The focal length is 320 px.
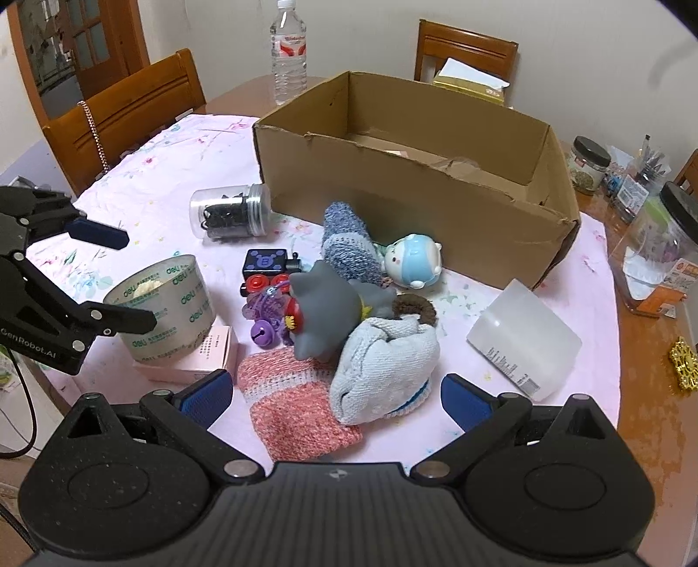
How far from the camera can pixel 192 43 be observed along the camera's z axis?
126.2 centimetres

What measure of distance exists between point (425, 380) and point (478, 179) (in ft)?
1.028

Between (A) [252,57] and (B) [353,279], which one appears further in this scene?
(A) [252,57]

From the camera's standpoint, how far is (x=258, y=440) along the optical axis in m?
0.207

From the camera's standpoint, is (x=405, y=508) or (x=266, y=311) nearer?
(x=405, y=508)

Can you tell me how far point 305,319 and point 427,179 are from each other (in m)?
0.139

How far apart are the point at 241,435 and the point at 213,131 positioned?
0.472m

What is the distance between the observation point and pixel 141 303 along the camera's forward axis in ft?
0.611

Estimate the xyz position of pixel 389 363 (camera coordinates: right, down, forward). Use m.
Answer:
(0.028, 0.035, 0.172)

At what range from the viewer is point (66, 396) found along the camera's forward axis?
210mm

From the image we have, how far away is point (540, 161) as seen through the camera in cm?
33.1

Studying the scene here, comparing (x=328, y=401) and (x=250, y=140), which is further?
(x=250, y=140)

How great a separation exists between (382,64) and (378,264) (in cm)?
129.0

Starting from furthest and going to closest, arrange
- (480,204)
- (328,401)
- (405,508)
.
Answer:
1. (480,204)
2. (328,401)
3. (405,508)

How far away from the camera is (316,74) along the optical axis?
1.238 metres

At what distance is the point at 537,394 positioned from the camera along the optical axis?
0.205 metres

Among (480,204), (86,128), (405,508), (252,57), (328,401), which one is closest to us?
(405,508)

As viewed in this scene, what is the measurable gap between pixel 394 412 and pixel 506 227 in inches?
6.36

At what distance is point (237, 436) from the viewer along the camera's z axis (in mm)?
208

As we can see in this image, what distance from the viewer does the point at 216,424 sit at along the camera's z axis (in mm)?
212

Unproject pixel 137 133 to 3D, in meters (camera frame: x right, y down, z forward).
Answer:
(-0.428, -0.352, 0.528)

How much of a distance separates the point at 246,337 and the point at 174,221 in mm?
188

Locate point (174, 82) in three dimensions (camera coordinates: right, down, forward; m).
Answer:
(-0.369, -0.488, 0.544)
